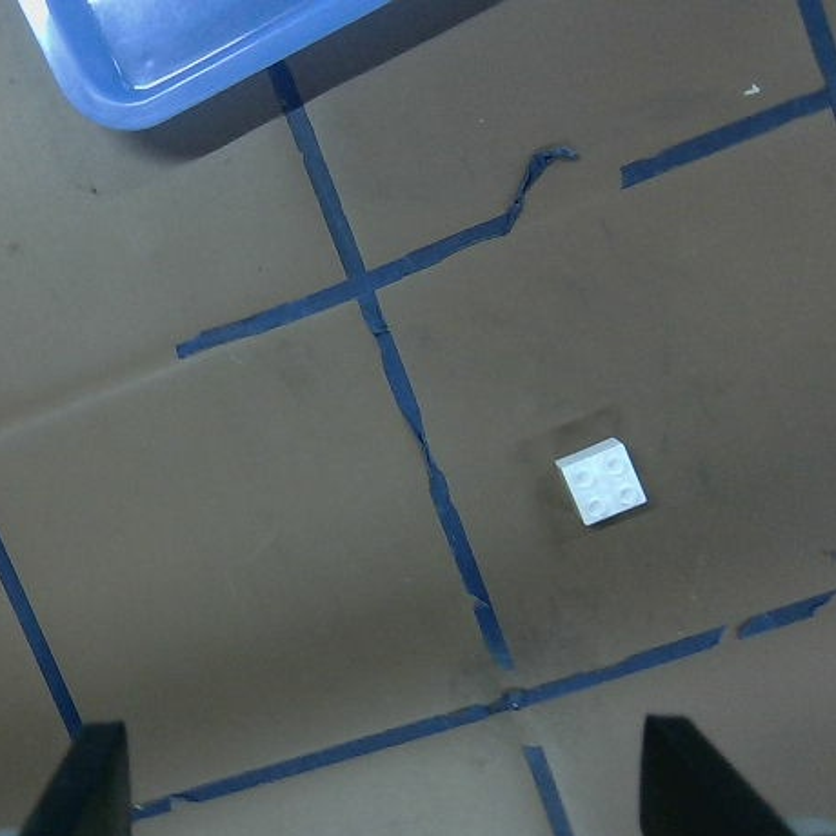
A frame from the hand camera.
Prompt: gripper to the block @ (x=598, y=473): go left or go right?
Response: Right for the block @ (x=598, y=473).

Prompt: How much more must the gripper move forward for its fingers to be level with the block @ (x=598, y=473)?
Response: Close to 25.4 cm.

